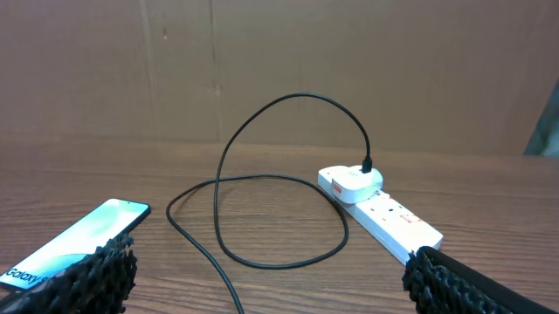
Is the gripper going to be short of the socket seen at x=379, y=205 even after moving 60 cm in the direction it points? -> no
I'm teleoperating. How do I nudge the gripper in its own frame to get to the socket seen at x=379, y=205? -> 13.9 cm to the right, then 15.1 cm down, then 25.4 cm forward
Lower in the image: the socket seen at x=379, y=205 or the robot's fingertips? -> the robot's fingertips
